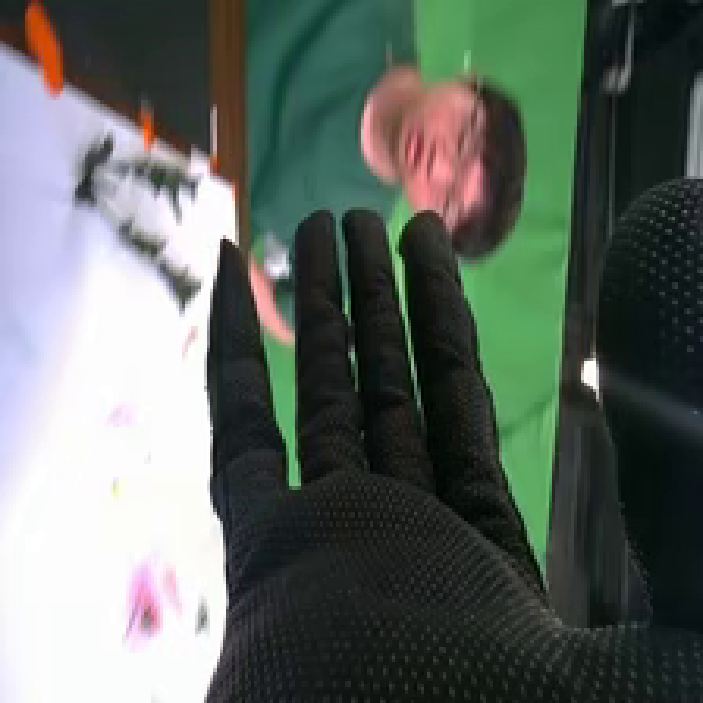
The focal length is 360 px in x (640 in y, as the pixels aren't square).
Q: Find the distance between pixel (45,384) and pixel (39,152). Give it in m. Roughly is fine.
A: 0.06
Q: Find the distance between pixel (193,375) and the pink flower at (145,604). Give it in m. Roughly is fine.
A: 0.12
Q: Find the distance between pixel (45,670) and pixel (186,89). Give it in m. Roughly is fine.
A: 0.28
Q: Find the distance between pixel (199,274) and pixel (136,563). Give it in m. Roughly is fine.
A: 0.17
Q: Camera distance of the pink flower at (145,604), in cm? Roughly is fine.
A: 25
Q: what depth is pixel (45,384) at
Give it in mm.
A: 170
